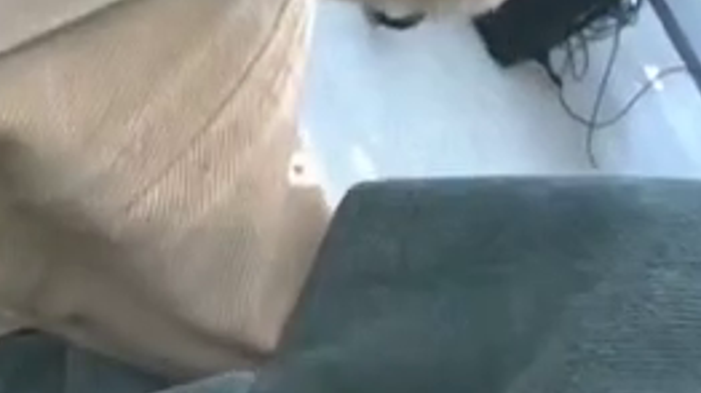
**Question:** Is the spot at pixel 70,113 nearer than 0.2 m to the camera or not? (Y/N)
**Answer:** Y

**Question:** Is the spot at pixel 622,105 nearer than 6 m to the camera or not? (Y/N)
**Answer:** Y

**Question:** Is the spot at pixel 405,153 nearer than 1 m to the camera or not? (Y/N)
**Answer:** N

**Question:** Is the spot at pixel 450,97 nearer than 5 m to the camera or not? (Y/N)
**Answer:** Y

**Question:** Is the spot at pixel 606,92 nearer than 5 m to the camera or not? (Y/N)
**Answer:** Y

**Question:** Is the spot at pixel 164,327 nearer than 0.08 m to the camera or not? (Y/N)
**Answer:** N

